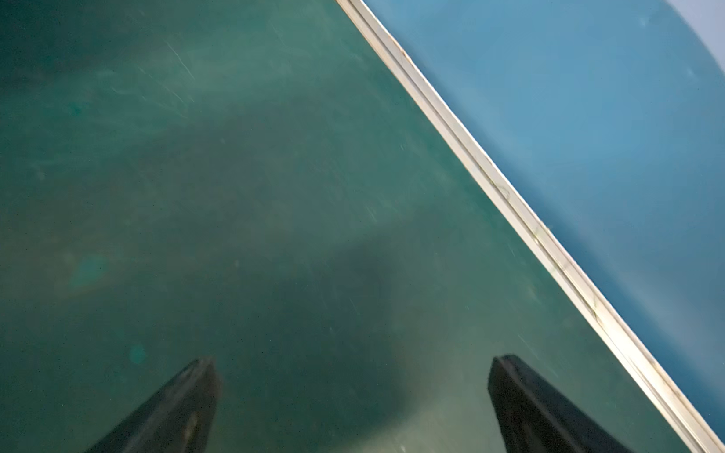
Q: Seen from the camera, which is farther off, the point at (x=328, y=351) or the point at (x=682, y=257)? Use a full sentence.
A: Comparing the point at (x=328, y=351) with the point at (x=682, y=257), the object at greater depth is the point at (x=682, y=257).
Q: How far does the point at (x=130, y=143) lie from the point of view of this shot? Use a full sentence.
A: The photo places the point at (x=130, y=143) at a depth of 19.2 centimetres.
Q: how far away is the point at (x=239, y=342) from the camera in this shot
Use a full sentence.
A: The point at (x=239, y=342) appears at a camera distance of 16.5 centimetres.
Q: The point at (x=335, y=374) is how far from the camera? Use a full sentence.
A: The camera is separated from the point at (x=335, y=374) by 16.7 centimetres.
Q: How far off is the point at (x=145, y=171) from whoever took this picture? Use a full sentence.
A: The point at (x=145, y=171) lies at roughly 18.8 centimetres from the camera.
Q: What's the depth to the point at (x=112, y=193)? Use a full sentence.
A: The scene depth at the point at (x=112, y=193) is 18.0 centimetres.
